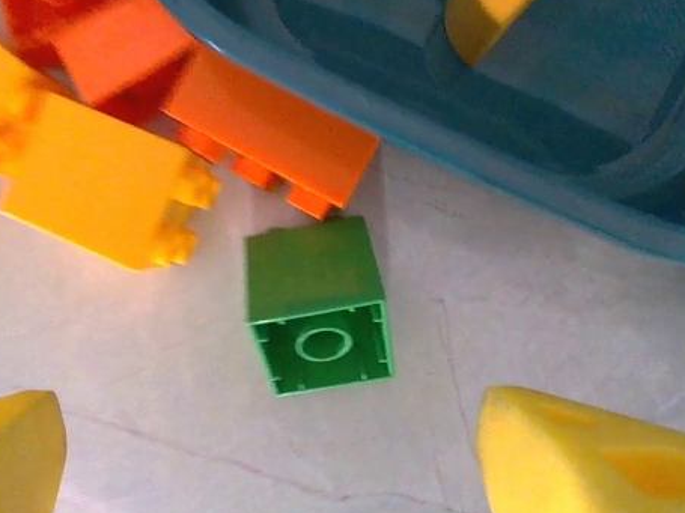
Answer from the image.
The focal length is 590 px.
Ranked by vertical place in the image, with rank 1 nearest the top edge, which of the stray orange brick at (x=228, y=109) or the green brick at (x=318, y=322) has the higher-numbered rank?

the green brick

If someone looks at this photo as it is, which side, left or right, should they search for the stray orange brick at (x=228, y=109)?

left

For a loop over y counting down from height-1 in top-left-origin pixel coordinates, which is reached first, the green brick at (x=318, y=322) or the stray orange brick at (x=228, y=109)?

the green brick

